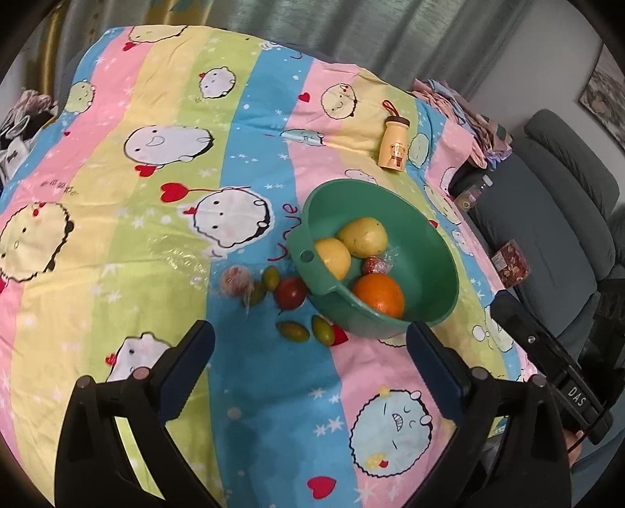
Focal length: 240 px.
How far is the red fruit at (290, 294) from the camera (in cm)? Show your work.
Actual size ≈ 3.2 cm
Endpoints: (283, 279), (297, 307)
Size in pixels = sqrt((297 - 283)^2 + (307 - 279)^2) = 31 px
Distance from the camera = focal length * actual size / size in pixels = 240 * 3.2 / 31 = 24.8 cm
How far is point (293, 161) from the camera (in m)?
0.410
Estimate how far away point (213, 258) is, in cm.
24.2
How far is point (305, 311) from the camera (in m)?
0.249
